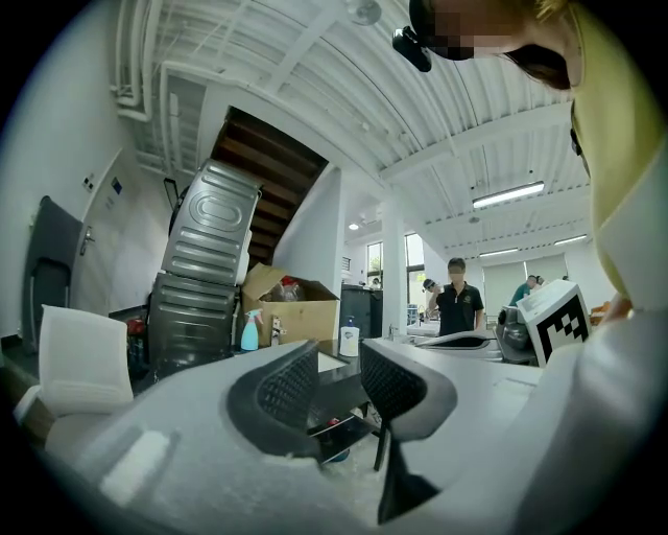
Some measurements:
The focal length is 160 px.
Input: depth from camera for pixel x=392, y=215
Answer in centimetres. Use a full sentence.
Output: The camera sees pixel x=392, y=215 at a depth of 205.9 cm.
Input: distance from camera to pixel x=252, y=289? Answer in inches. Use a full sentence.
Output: The distance from the camera to pixel x=252, y=289 is 36.6 in.
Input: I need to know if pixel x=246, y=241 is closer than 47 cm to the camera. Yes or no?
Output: No
